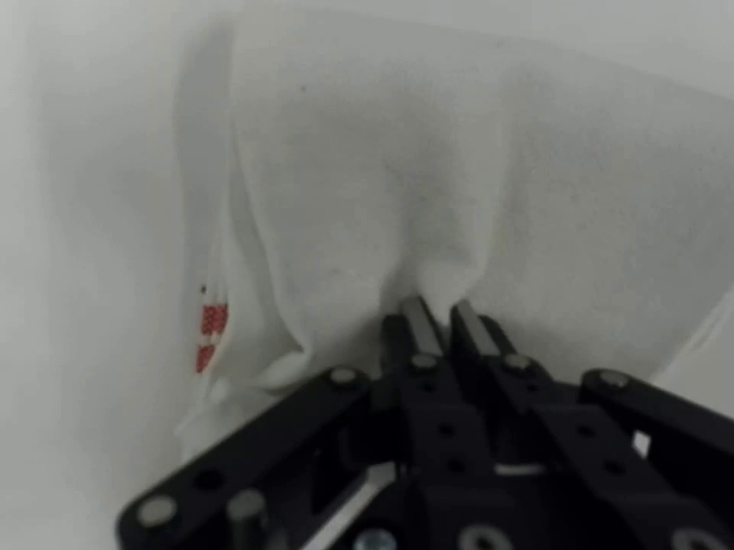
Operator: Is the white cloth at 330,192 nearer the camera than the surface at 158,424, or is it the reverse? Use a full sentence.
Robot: Of the two, the white cloth at 330,192 and the surface at 158,424, the one nearest the camera is the white cloth at 330,192.
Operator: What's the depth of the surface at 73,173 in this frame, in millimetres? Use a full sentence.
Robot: In camera coordinates, the surface at 73,173 has a depth of 165mm.
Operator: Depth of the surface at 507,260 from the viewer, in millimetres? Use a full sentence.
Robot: The surface at 507,260 is at a depth of 160mm.
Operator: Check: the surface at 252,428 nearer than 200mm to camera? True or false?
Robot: true
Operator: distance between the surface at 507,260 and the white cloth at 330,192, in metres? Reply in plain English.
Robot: Straight-line distance, the surface at 507,260 to the white cloth at 330,192: 0.053m.
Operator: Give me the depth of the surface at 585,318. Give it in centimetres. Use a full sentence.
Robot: The distance from the camera to the surface at 585,318 is 16.2cm.
